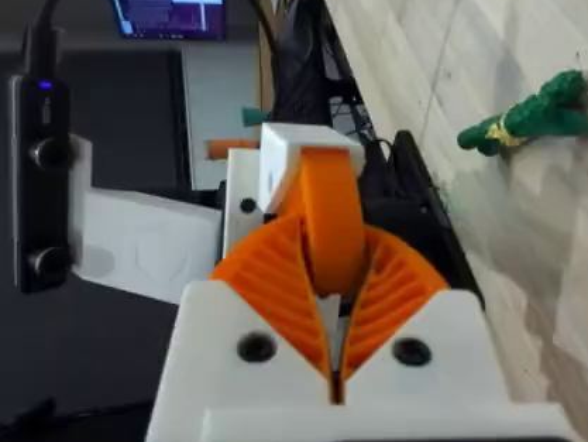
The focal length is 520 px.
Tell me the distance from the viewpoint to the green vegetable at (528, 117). 27.3 centimeters
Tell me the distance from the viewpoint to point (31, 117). 27.6 centimeters
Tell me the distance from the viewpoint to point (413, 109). 47.7 centimeters
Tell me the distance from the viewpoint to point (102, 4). 251.8 centimeters
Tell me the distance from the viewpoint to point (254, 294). 13.1 centimeters
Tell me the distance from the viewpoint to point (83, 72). 255.3 centimeters
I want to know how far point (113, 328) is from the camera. 197.1 centimeters
